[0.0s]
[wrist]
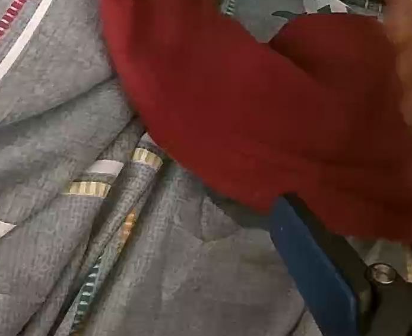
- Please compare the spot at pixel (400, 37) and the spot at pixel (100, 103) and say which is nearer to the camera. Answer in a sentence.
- That's the spot at pixel (400, 37).
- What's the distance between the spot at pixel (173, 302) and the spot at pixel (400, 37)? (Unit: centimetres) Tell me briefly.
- Around 12.8 centimeters.
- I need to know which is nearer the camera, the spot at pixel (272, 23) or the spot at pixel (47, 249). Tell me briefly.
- The spot at pixel (47, 249), I think.
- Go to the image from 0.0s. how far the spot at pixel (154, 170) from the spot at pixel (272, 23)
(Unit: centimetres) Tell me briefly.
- About 15.3 centimeters.
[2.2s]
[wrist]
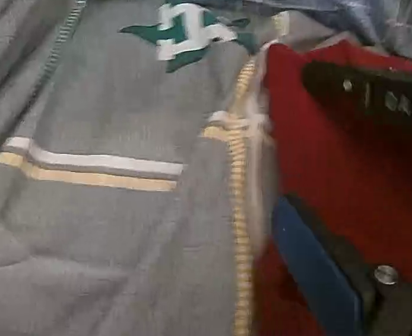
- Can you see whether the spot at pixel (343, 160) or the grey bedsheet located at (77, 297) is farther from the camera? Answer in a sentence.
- It would be the spot at pixel (343, 160).
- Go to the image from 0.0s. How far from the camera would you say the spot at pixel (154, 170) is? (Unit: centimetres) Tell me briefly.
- 15.5 centimeters.
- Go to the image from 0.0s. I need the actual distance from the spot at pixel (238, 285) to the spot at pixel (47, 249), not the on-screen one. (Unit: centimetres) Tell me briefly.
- Best guess: 7.6 centimeters.
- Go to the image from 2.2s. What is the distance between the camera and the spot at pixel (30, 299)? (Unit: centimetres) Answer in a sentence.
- It's roughly 12.6 centimeters from the lens.
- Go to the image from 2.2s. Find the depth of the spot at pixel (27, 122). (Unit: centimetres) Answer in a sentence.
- Its depth is about 16.6 centimeters.
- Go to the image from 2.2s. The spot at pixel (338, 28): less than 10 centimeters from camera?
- nope
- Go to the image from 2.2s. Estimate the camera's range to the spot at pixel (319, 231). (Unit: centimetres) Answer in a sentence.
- The spot at pixel (319, 231) sits about 9.7 centimeters away.
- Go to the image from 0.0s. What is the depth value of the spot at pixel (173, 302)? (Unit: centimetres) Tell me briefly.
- Roughly 13.8 centimeters.
